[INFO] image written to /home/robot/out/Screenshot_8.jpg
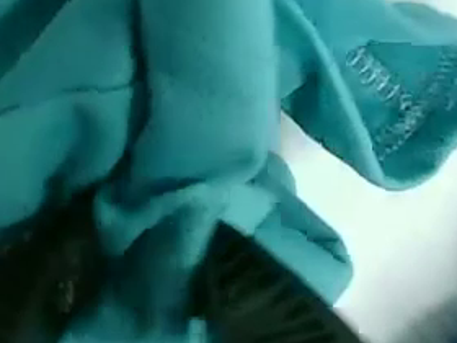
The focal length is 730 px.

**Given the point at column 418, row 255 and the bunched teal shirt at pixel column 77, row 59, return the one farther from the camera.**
the point at column 418, row 255

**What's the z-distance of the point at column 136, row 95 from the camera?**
0.121 m

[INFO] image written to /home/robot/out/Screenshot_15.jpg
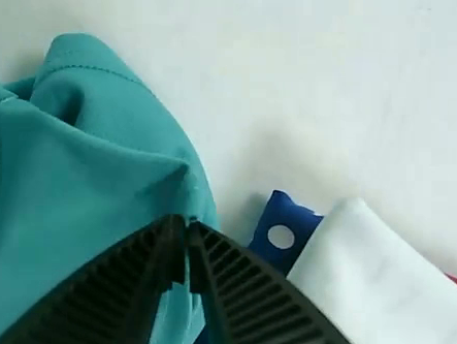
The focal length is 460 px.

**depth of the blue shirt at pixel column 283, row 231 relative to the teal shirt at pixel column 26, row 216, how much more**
0.045 m

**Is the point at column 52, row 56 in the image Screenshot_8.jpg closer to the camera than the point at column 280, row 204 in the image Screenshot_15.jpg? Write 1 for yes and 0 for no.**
1

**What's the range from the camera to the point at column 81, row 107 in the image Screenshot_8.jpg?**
0.121 m

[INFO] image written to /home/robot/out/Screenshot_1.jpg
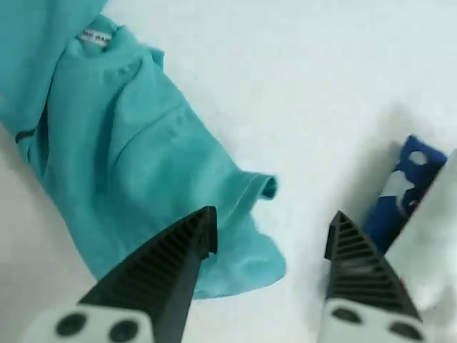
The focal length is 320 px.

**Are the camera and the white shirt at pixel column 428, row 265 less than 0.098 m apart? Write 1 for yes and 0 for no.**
0

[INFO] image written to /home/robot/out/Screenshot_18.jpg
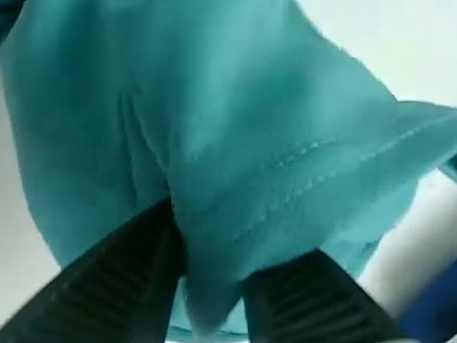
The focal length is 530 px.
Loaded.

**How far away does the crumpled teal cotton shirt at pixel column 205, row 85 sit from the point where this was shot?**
0.115 m

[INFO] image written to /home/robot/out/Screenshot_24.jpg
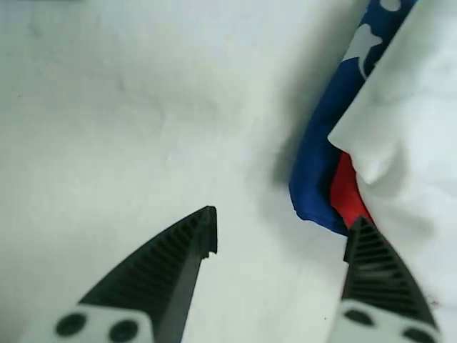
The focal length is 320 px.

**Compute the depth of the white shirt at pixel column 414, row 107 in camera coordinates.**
0.140 m

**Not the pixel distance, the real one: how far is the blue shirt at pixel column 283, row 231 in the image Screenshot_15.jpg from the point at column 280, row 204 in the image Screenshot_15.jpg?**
0.012 m

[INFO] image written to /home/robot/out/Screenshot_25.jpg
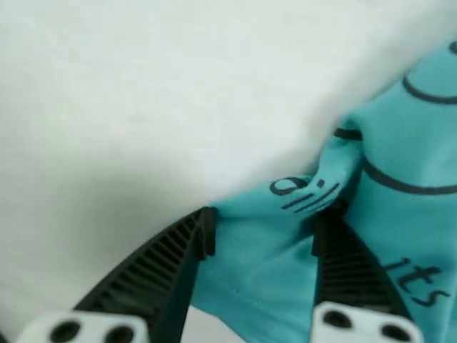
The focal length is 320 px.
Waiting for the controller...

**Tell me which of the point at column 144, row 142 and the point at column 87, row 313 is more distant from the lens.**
the point at column 144, row 142

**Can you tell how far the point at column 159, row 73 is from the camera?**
0.093 m

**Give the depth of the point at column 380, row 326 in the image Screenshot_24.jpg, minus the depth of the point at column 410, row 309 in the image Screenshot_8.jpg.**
-0.151 m

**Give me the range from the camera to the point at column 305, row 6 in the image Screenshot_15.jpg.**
0.212 m

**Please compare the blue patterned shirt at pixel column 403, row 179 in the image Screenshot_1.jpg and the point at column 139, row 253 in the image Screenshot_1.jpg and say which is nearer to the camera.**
the point at column 139, row 253 in the image Screenshot_1.jpg

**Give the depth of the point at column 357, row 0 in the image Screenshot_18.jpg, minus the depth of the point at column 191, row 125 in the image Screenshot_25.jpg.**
0.163 m

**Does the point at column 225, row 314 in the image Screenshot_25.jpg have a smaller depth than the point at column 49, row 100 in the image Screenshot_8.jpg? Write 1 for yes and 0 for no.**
0

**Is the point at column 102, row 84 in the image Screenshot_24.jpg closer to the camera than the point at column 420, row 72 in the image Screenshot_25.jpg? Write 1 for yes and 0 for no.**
0

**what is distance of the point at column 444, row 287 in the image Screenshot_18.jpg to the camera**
0.257 m

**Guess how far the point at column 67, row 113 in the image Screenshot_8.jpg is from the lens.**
0.122 m

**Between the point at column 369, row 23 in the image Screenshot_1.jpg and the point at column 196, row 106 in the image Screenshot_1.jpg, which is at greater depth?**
the point at column 369, row 23 in the image Screenshot_1.jpg

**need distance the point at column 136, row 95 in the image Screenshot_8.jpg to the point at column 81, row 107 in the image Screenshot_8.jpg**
0.010 m

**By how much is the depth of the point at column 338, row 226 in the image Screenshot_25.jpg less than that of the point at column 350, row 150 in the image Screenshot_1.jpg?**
0.132 m

